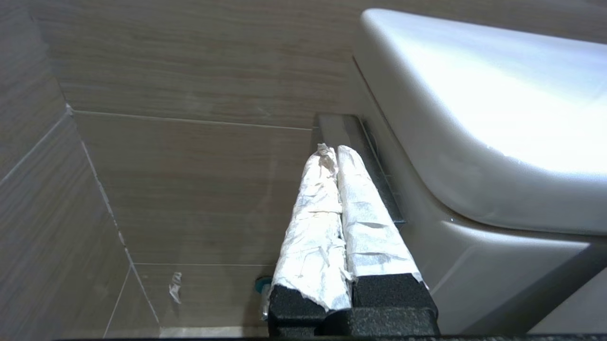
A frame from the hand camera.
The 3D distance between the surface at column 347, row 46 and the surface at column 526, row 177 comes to 10.0 inches.
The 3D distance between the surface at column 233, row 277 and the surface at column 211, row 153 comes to 12.3 inches.
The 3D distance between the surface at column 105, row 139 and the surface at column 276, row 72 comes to 8.1 inches.
